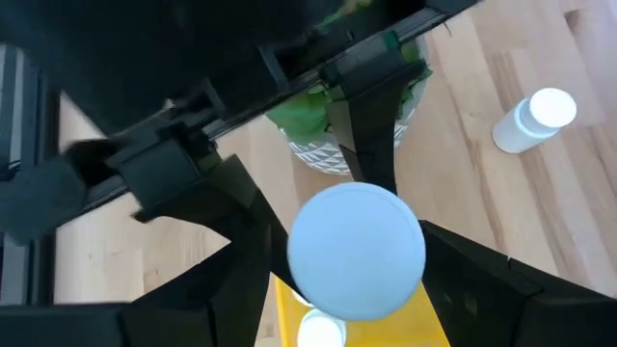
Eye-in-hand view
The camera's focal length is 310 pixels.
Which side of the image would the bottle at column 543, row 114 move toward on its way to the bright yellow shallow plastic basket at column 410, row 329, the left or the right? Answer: Left.
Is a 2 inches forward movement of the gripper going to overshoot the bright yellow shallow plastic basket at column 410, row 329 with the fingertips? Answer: No.
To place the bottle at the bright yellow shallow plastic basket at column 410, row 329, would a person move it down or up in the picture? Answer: Down.
